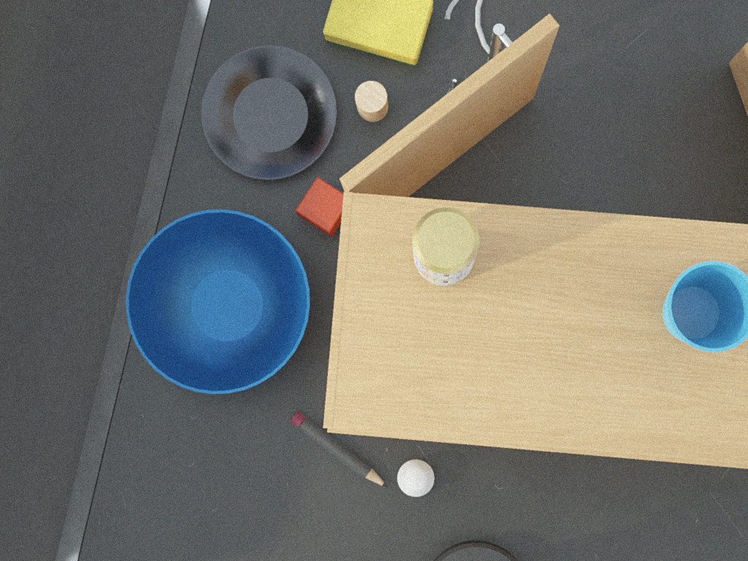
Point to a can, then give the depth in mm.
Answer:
(445, 245), 1145 mm

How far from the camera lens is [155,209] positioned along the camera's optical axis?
2441 mm

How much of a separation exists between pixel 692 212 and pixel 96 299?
1052 mm

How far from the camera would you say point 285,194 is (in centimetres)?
161.6

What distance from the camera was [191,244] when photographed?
1586mm

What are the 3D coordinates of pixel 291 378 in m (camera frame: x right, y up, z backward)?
(-0.091, -0.108, -1.600)

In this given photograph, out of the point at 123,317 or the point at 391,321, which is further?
the point at 123,317

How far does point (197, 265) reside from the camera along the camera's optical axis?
1605mm

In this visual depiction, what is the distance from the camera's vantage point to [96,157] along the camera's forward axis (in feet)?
6.88

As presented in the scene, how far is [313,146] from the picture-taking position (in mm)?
1604

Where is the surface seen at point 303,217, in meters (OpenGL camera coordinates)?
(-0.077, 0.069, -1.584)

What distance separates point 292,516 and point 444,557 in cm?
17.4

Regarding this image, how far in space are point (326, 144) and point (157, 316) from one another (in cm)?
26.5

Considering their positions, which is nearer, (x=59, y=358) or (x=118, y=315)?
(x=59, y=358)

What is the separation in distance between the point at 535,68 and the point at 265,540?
58.9 centimetres

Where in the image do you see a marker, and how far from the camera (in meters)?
[335,448], 1.578 meters

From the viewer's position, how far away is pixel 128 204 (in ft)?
7.74

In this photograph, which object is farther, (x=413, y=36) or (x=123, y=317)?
(x=123, y=317)

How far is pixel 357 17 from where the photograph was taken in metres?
1.59
